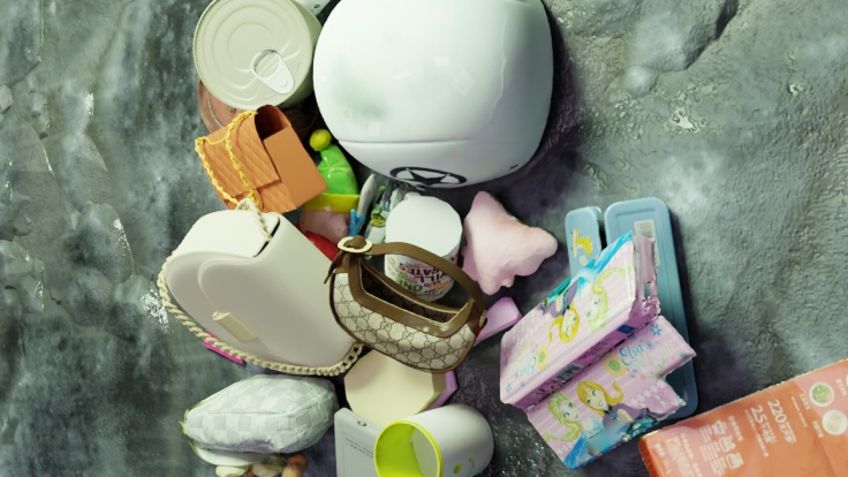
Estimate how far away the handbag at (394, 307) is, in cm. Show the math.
Opposite edges: (329, 270), (477, 339)
Actual span: about 16.1 cm
Apparent span = sqrt((477 - 329)^2 + (339 - 270)^2) = 163 px
Focal length: about 1060 px
Depth = focal length * actual span / apparent span = 1060 * 16.1 / 163 = 104.7 cm
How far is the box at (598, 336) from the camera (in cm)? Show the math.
Opposite edges: (501, 400), (656, 272)
Actual span: about 18.3 cm
Apparent span = sqrt((656 - 501)^2 + (400 - 272)^2) = 201 px
Depth = focal length * actual span / apparent span = 1060 * 18.3 / 201 = 96.5 cm
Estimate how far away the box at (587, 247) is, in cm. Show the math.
Opposite edges: (635, 199), (669, 421)
Actual span: about 21.2 cm
Apparent span = sqrt((669 - 635)^2 + (421 - 199)^2) = 225 px
Depth = focal length * actual span / apparent span = 1060 * 21.2 / 225 = 99.9 cm
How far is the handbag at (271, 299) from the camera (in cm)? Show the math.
Opposite edges: (188, 231), (353, 362)
Actual span: about 23.1 cm
Apparent span = sqrt((353 - 188)^2 + (362 - 231)^2) = 211 px
Depth = focal length * actual span / apparent span = 1060 * 23.1 / 211 = 116.0 cm
